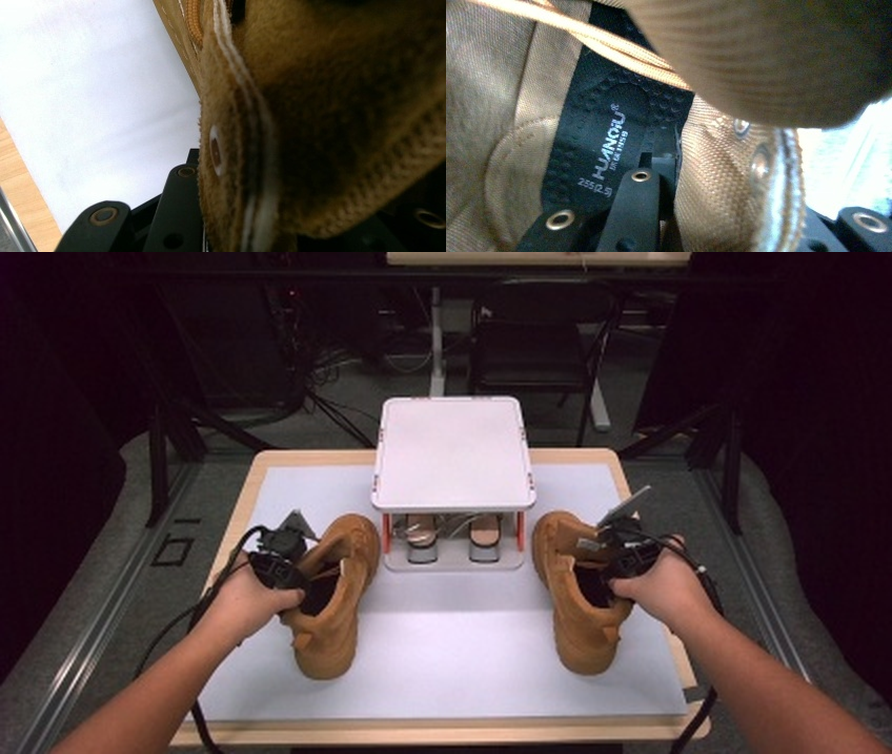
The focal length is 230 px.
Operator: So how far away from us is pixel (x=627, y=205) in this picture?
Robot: 6.4 cm or so.
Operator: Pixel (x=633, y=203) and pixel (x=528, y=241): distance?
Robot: Best guess: 2.6 cm.
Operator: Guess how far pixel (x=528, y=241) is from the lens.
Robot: I'd say 5.4 cm.
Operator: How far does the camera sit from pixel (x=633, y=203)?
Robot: Maybe 6.4 cm.
